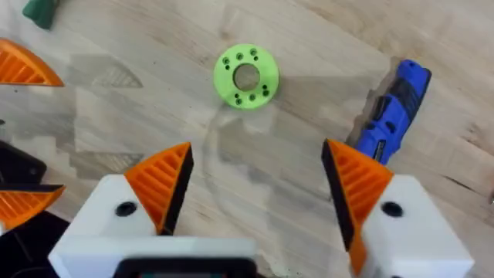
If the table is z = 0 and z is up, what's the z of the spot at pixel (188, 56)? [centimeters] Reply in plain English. Relative to the table, the height of the spot at pixel (188, 56) is 0.0 centimeters.
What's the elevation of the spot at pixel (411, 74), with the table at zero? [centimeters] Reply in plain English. Relative to the table, the height of the spot at pixel (411, 74) is 3.5 centimeters.
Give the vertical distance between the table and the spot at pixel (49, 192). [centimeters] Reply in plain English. The spot at pixel (49, 192) is 17.4 centimeters above the table.
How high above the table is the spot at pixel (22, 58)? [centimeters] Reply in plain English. The spot at pixel (22, 58) is 17.1 centimeters above the table.
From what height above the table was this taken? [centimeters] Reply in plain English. The camera is 41.0 centimeters above the table.
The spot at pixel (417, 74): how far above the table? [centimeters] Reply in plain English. Relative to the table, the height of the spot at pixel (417, 74) is 3.6 centimeters.
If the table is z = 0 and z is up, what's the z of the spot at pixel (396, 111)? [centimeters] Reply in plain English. Measured up from the table, the spot at pixel (396, 111) is at 3.7 centimeters.
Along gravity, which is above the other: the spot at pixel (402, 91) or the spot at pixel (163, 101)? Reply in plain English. The one that's higher is the spot at pixel (402, 91).
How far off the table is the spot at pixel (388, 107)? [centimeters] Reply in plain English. The spot at pixel (388, 107) is 3.3 centimeters above the table.
